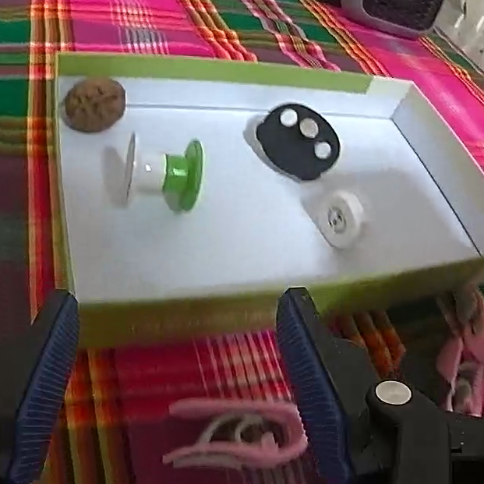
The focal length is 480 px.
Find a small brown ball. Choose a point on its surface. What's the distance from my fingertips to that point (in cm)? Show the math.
Where the fingertips would meet: pixel (175, 303), depth ≈ 13.1 cm
Small brown ball: pixel (97, 100), depth ≈ 23.5 cm
Ahead = object depth - fingertip depth = 23.5 - 13.1 = 10.4 cm
Right of the fingertips ≈ -3.9 cm
Down from the fingertips ≈ -7.3 cm
Straight-line distance = √(ahead² + right² + down²) = √(10.4² + (-3.9)² + (-7.3)²) = 13.3 cm
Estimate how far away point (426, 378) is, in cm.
16.1
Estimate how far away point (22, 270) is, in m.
0.187
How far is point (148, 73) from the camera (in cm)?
25.9
